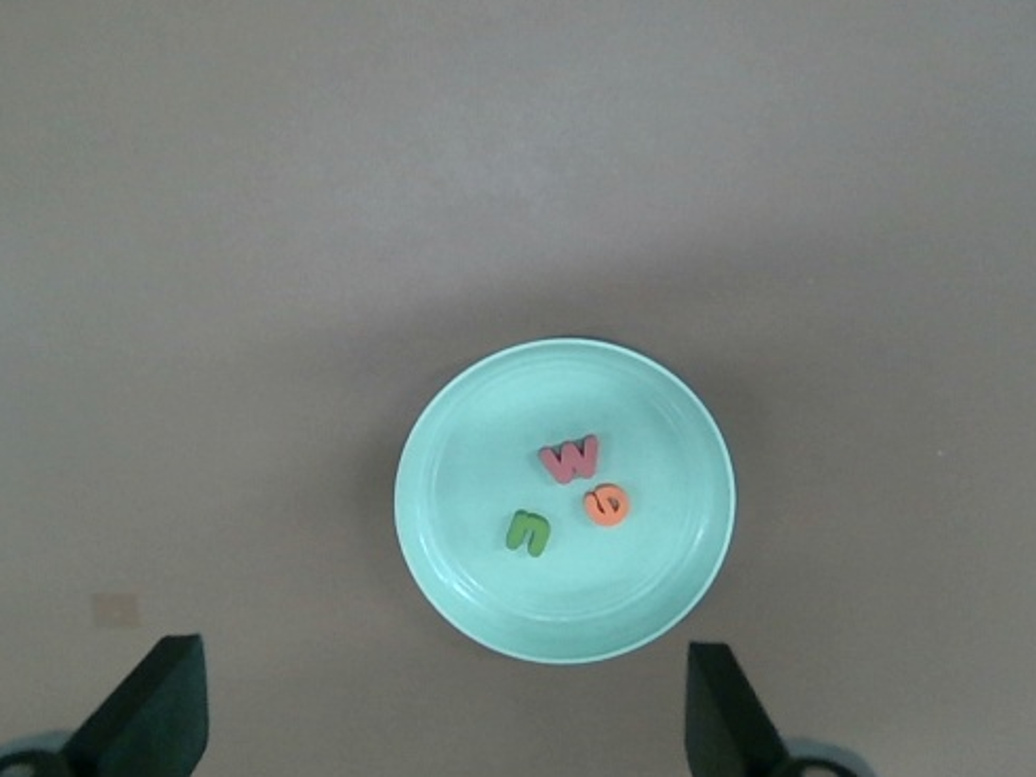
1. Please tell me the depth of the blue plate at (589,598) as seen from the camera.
50.8 centimetres.
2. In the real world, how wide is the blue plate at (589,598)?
About 19.8 centimetres, judging by the image.
